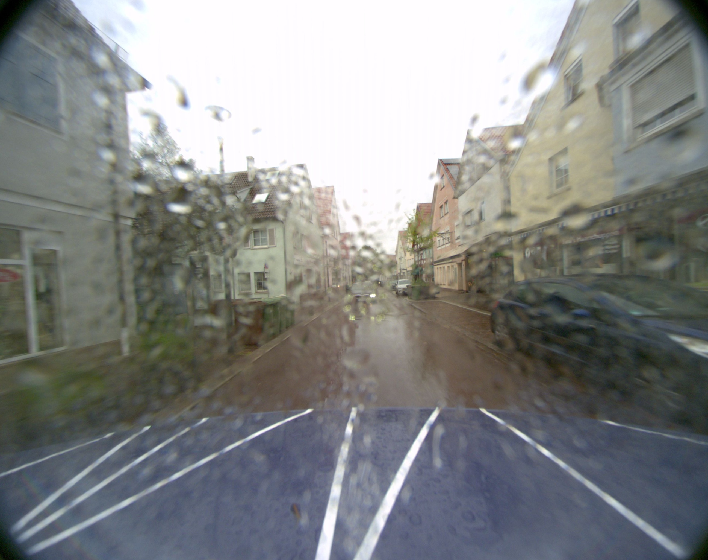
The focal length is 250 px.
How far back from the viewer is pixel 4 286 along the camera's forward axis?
394cm

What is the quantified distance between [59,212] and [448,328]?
9.65 m

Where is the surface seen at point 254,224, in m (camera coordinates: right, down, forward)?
(-7.06, -4.07, 17.50)

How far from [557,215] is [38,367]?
14563 millimetres

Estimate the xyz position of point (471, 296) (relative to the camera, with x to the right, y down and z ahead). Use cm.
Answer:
(810, 97, 1728)

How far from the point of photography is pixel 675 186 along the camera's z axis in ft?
17.0

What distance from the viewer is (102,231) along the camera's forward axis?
5198mm

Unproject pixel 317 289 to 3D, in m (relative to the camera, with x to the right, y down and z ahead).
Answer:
(-3.59, 0.66, 23.71)

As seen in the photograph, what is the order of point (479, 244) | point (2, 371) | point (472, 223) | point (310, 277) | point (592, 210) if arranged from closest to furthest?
point (2, 371) → point (592, 210) → point (479, 244) → point (472, 223) → point (310, 277)

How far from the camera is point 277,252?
56.8ft

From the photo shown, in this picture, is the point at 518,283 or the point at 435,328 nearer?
the point at 435,328

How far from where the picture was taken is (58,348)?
4570mm

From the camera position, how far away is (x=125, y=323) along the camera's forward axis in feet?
18.3

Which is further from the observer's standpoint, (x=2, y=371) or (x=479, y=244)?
(x=479, y=244)

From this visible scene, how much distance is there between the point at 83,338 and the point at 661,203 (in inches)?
499

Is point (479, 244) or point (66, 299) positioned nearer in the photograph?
point (66, 299)

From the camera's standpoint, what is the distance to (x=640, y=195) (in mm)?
5844

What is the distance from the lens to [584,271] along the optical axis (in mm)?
8407

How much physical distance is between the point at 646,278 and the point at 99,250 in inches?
533

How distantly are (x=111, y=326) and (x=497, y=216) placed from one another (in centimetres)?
1627

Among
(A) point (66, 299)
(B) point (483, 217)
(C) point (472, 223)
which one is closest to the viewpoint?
(A) point (66, 299)

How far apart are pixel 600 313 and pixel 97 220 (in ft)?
28.8

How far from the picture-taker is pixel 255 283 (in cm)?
1773
